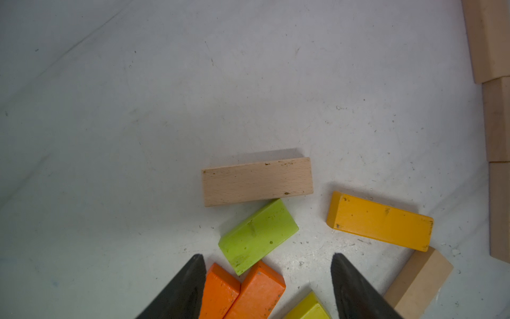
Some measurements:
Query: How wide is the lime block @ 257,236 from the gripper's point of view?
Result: Roughly 3.2 centimetres.
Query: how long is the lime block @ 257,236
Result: My estimate is 6.0 centimetres.
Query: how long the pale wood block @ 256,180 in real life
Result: 8.8 centimetres.
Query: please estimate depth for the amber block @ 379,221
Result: The amber block @ 379,221 sits about 15.4 centimetres away.
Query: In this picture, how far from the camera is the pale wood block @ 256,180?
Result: The camera is 14.5 centimetres from the pale wood block @ 256,180.
